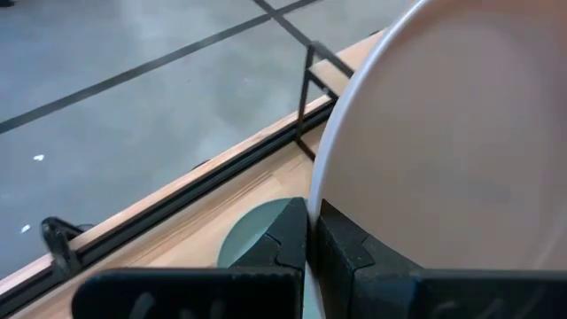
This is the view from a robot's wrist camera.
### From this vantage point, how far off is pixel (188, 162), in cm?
Roughly 139.9 centimetres.

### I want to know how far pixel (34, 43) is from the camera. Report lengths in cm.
Roughly 174.6 centimetres.

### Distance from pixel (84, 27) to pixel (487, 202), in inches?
Roughly 94.1 inches.

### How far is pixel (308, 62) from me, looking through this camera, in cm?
Roughly 31.7 centimetres.

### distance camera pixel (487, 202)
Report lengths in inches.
Roughly 5.5 inches.

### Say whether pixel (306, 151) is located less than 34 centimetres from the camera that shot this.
No.

